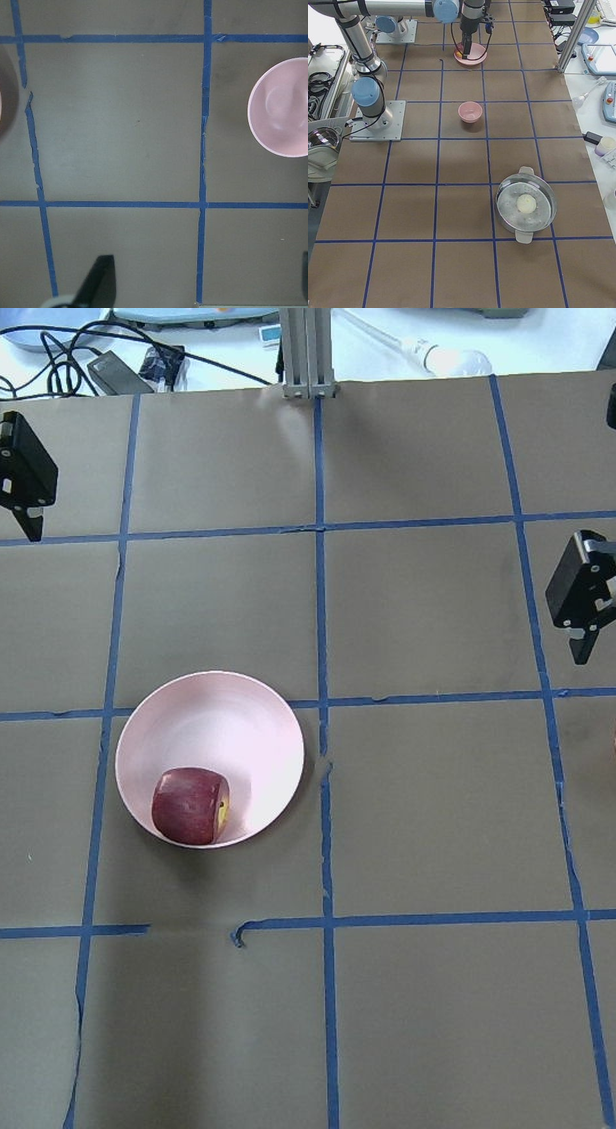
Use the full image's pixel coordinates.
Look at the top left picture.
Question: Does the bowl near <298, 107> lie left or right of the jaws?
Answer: Right.

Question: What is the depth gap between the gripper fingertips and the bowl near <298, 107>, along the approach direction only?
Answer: Around 26.3 centimetres.

